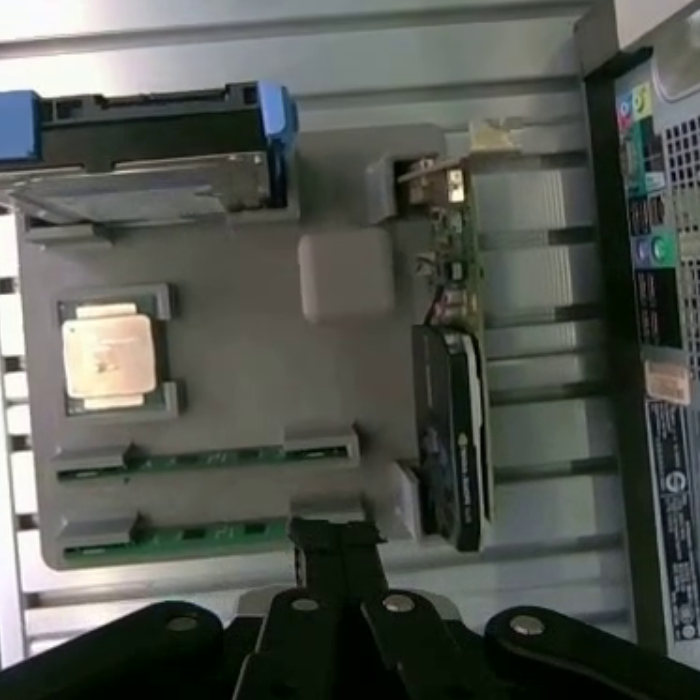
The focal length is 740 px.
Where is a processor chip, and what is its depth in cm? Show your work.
Pixel: (106, 350)
Edges: (63, 363), (155, 356)
Size in pixels = sqrt((155 - 63)^2 + (363 - 356)^2) = 92 px
Physical size ≈ 4.4 cm
Distance = focal length * physical size / size in pixels = 740 * 4.4 / 92 = 35.4 cm
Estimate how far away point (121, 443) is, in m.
0.362
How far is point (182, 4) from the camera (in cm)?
38.0
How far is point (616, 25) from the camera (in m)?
0.329
